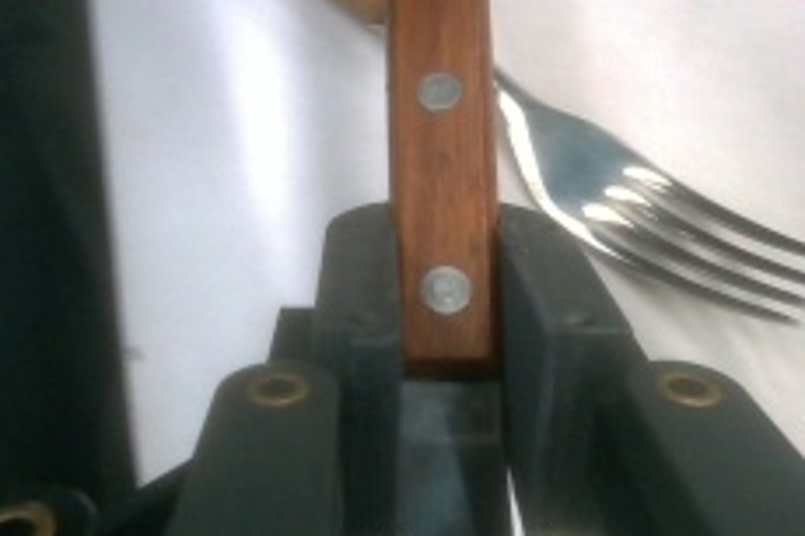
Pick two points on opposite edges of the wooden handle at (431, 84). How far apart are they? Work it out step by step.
Real size ≈ 1.2 cm
Edge pixels: (389, 86), (490, 83)
Apparent size = √((490 − 389)² + (86 − 83)²) = 101 px
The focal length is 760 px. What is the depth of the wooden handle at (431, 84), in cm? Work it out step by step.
Distance = focal length × real size / apparent size = 760 × 1.2 / 101 = 9.0 cm
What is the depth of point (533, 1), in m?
0.18
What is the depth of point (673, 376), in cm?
7.0
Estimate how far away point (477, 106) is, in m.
0.09
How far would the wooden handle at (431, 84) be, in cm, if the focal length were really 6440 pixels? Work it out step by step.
Distance = focal length × real size / apparent size = 6440 × 1.2 / 101 = 76.5 cm
